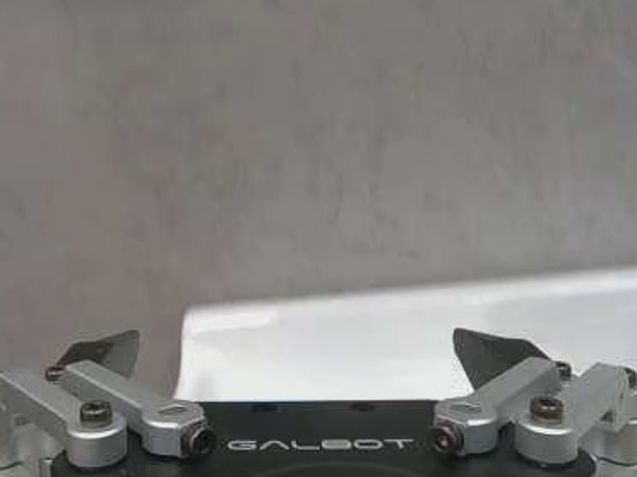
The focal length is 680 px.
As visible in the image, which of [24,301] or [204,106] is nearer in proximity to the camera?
[204,106]

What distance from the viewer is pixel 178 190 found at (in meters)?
0.478

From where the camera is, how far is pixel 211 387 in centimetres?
44.9

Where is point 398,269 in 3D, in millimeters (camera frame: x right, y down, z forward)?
(56, 22, 496)

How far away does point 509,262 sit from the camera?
0.494 m

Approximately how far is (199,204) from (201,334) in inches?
3.64

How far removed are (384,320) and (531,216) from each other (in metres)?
0.126

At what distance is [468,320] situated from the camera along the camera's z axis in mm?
484

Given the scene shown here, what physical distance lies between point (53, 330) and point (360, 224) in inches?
9.85

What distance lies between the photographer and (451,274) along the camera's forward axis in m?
0.497

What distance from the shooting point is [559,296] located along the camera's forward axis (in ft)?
1.559

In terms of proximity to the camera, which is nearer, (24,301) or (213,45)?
(213,45)

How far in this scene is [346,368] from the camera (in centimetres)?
47.0

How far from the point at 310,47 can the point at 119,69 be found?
133 millimetres

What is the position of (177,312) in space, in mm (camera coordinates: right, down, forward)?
(-107, 55, 508)

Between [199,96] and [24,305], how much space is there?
0.214 m

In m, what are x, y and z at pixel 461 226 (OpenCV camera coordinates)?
(0.100, -0.009, 0.486)

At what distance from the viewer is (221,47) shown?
1.464 feet

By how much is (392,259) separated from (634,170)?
17.4 cm

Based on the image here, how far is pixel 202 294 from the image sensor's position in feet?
1.651
